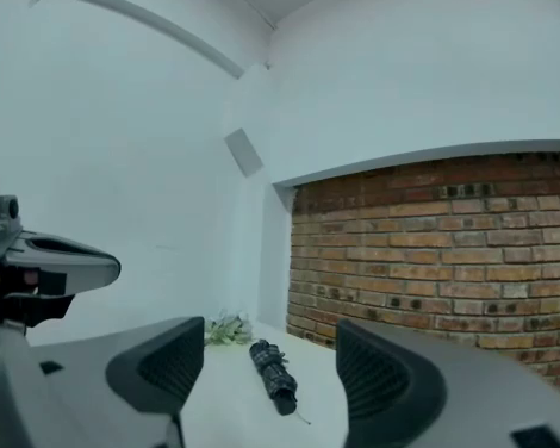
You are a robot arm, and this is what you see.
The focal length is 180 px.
Find the umbrella. Give the pixel, then the depth in inches.

(273, 371), 13.0 in

